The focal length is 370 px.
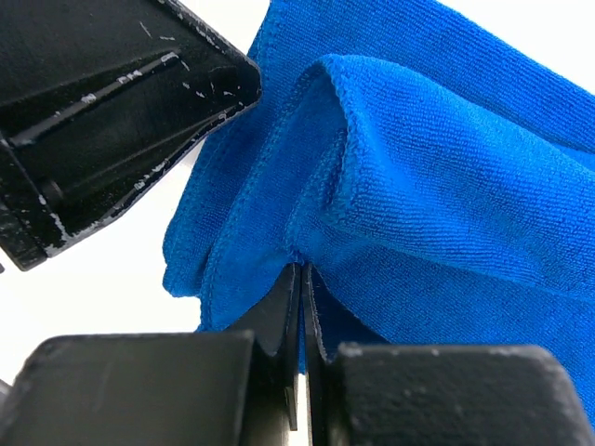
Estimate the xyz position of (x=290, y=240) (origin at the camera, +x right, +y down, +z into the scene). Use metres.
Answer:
(-0.005, 0.004, 0.136)

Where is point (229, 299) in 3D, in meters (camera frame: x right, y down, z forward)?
(-0.030, 0.028, 0.146)

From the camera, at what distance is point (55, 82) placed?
0.073 m

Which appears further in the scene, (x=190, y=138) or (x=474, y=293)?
(x=474, y=293)

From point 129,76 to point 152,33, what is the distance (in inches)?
0.49

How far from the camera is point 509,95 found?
125mm

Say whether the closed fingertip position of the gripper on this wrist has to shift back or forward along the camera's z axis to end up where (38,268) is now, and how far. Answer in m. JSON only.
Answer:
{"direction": "forward", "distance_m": 0.022}

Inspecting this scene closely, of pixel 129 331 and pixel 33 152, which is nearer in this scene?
pixel 33 152

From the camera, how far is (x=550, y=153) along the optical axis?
11.3 cm

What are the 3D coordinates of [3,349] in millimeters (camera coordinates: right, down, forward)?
(-156, 63, 187)

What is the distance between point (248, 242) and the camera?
140 mm

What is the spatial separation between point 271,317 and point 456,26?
0.111 meters

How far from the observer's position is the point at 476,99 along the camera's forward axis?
4.94 inches

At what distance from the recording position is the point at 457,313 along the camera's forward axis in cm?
14.4

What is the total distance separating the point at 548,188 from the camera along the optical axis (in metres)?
0.108

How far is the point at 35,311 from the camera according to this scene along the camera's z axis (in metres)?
0.179

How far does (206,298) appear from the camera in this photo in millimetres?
144

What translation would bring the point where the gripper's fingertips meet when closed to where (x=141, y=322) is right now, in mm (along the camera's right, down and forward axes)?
(-77, 27, 25)

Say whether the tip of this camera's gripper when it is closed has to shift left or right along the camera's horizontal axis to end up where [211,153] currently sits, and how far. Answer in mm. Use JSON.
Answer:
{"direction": "left", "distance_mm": 34}

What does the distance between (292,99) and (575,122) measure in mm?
98

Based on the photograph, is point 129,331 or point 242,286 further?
point 129,331

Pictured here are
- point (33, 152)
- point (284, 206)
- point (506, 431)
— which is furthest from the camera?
point (284, 206)

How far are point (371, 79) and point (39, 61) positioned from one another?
7.6 centimetres

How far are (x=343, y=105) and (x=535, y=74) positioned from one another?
0.074 meters

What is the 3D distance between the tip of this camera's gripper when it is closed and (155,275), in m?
0.069

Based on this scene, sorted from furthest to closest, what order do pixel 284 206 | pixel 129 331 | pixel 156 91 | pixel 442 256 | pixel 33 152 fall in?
pixel 129 331 > pixel 284 206 > pixel 442 256 > pixel 156 91 > pixel 33 152

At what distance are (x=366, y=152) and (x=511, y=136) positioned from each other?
51 millimetres
